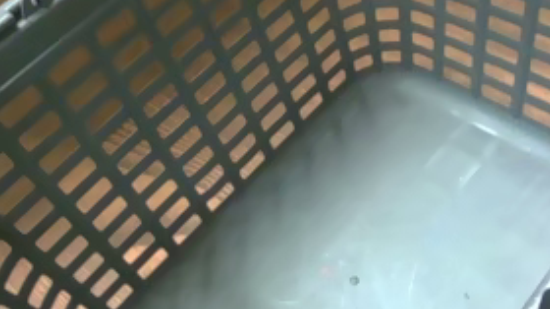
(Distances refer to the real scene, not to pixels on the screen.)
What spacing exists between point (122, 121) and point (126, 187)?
2.01 inches

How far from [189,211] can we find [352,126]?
0.504 ft

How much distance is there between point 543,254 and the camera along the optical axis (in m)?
0.448

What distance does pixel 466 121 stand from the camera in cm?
51.6

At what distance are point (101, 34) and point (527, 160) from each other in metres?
0.323

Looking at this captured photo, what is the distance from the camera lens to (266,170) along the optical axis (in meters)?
0.527

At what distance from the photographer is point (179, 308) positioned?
1.598 feet

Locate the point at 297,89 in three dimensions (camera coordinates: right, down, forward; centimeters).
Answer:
(1.8, -5.4, 52.5)

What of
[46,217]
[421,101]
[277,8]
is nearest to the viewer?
[46,217]

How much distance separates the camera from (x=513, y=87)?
0.477 metres

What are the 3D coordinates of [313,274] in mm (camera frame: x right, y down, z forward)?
(27, 86, 478)

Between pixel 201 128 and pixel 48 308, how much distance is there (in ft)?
0.519

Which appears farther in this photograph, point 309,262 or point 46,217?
point 309,262

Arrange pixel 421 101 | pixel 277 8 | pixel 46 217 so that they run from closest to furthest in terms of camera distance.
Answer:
1. pixel 46 217
2. pixel 277 8
3. pixel 421 101

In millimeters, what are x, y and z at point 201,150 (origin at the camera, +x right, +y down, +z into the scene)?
(-54, -4, 466)

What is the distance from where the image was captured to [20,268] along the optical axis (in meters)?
0.414

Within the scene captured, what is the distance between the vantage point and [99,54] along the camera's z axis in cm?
37.5

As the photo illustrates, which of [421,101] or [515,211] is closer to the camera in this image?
[515,211]

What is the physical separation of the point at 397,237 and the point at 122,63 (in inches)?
9.20

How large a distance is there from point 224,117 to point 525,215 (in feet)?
0.739

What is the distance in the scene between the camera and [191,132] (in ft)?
1.549

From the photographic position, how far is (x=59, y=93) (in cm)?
36.8
